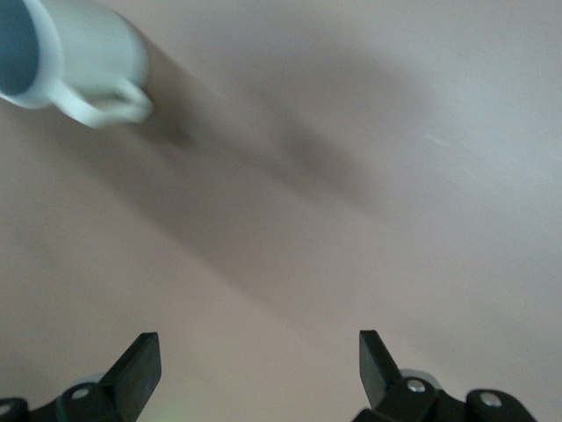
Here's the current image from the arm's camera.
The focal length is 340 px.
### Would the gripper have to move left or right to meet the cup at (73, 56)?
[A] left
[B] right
[A] left

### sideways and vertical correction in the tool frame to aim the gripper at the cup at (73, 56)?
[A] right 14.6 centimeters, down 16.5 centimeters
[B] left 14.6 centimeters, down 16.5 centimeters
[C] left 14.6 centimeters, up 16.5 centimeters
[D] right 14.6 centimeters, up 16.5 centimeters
[C] left 14.6 centimeters, up 16.5 centimeters

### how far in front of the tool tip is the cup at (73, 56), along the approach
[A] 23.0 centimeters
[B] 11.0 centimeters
[B] 11.0 centimeters

